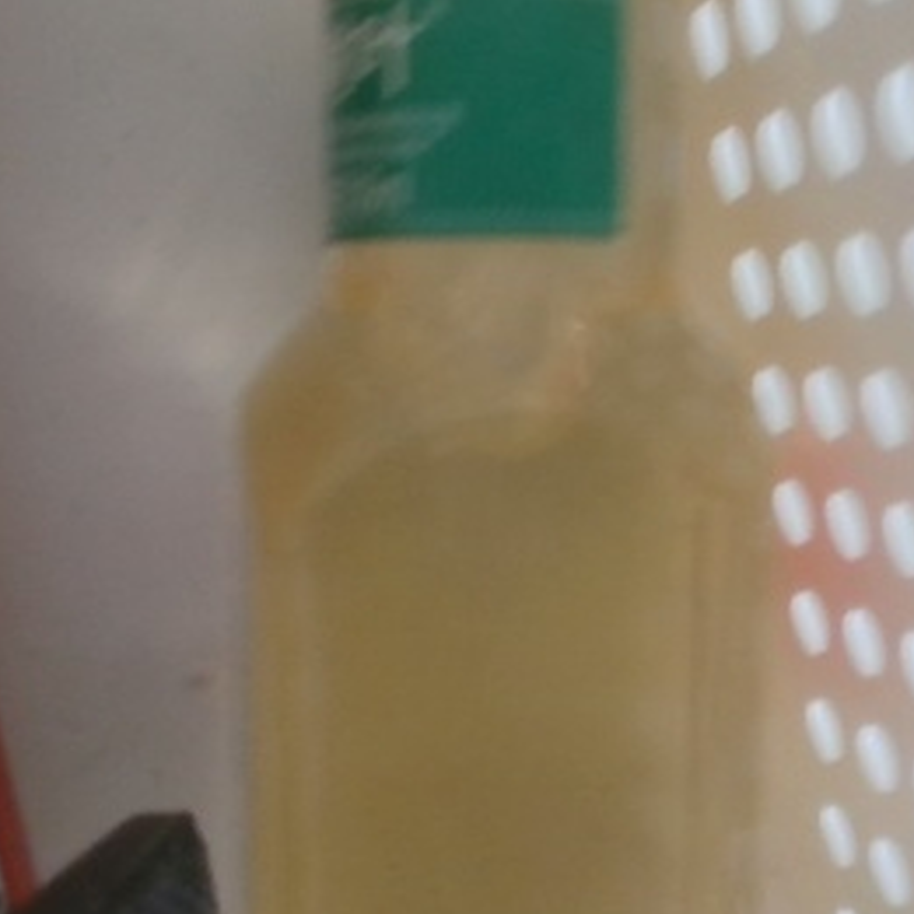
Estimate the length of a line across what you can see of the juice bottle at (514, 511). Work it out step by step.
Actual span ≈ 5.1 cm
Edges: (250, 511), (765, 511)
Span in the image = 765 − 250 = 515 px
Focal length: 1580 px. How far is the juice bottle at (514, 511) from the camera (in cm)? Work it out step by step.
Distance = focal length × actual span / span in the image = 1580 × 5.1 / 515 = 15.6 cm
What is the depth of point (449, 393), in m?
0.148
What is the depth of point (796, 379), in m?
0.174
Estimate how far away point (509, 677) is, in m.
0.147
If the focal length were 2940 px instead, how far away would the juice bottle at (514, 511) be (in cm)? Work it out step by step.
Distance = focal length × actual span / span in the image = 2940 × 5.1 / 515 = 29.1 cm
